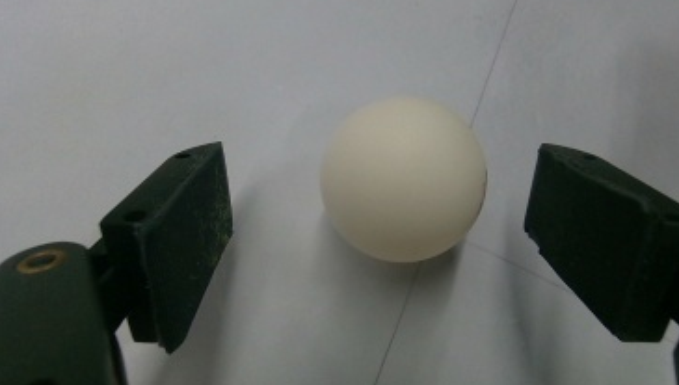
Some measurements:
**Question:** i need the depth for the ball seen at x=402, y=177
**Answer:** 8.1cm

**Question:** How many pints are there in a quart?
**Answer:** There are two pints in a quart.

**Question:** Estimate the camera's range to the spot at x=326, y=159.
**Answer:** 9.0cm

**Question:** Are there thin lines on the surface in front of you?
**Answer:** Yes, a few thin lines.

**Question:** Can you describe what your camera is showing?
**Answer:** A smooth cream-coloured ball rests on a pale surface marked with thin lines, between two dark gripper fingers.

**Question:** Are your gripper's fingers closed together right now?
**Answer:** No, your gripper's fingers are apart.

